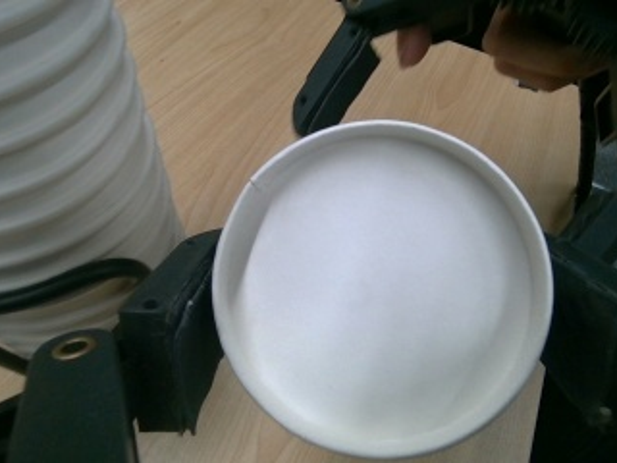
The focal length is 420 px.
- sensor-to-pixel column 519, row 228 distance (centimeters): 7.3
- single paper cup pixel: column 382, row 290
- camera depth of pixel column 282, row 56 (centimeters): 41.5
